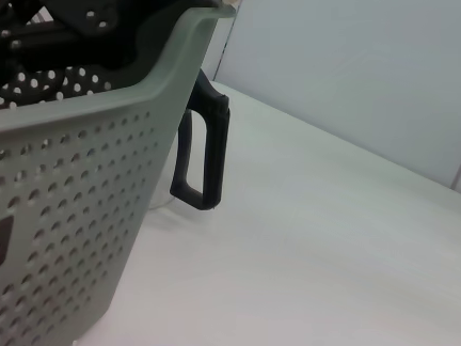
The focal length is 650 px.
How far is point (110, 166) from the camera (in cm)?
28.8
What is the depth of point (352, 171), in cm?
81.2
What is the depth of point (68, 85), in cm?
37.4
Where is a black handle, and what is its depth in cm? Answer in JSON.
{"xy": [208, 101], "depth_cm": 48.9}
